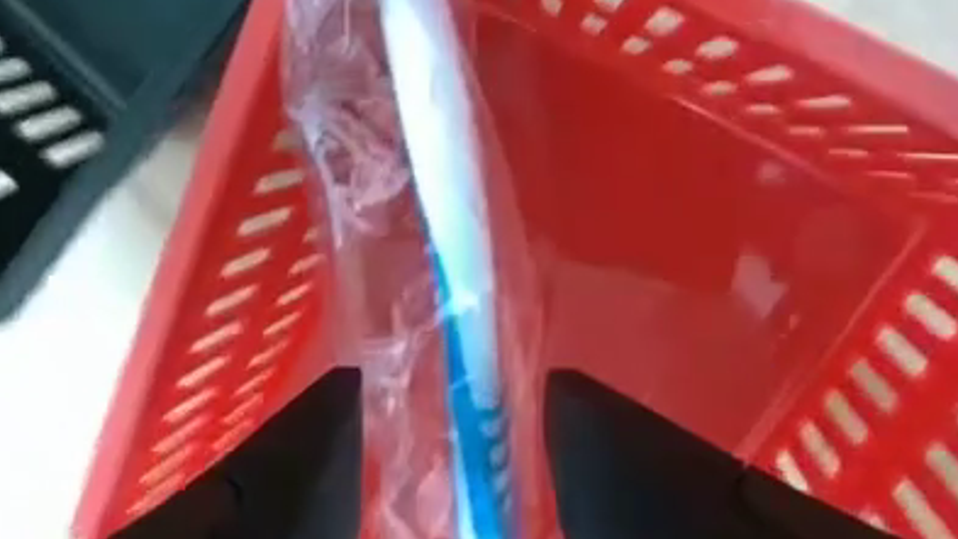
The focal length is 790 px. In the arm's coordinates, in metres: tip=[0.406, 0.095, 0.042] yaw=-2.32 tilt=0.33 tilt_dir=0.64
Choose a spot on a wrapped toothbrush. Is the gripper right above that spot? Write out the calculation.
Wrapped toothbrush: at (439, 291)
Spot straight below the gripper: (459, 410)
Error right in the picture ≈ -0.002 m
Error up in the picture ≈ 0.018 m
Picture right, in the arm's axes = (cos(yaw), sin(yaw)) = (cos(-2.32), sin(-2.32)) = (-0.681, -0.732)
Picture up, in the arm's axes = (-sin(yaw), cos(yaw)) = (0.732, -0.681)
Move = error right × picture right + error up × picture up = -0.002 × (-0.681, -0.732) + 0.018 × (0.732, -0.681) = (0.015, -0.011) m
Goal = tip + move = (0.406, 0.095) + (0.015, -0.011) = (0.421, 0.084) m
Distance to move = √(0.015² + (-0.011)²) = 0.019 m
Lined up (within 0.02 m)? 0.019 < 0.02, so yes
